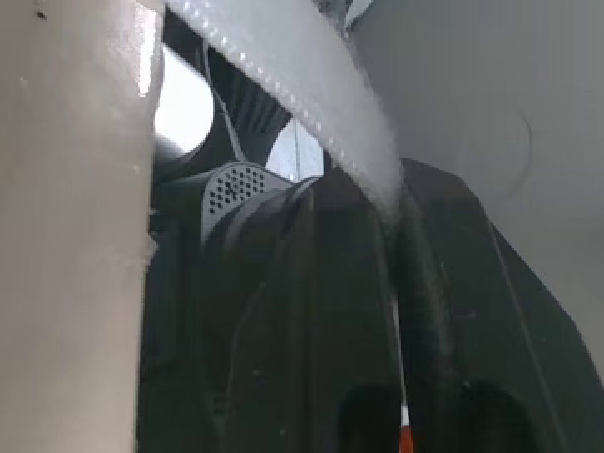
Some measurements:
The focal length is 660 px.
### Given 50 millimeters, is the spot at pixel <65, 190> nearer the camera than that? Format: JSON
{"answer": false}

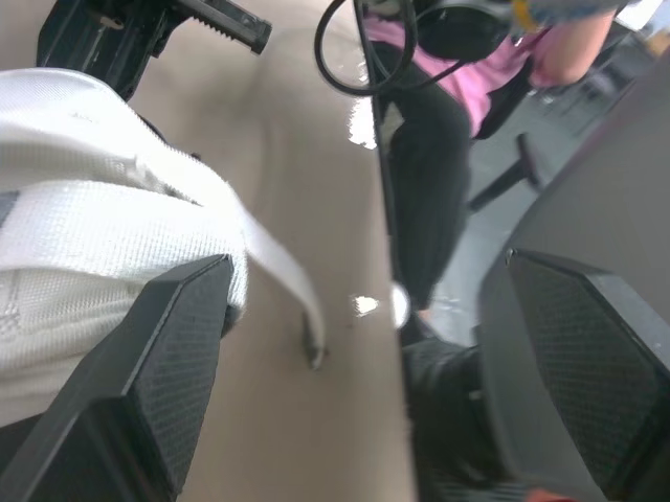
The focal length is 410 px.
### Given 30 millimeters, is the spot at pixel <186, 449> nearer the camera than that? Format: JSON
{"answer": false}

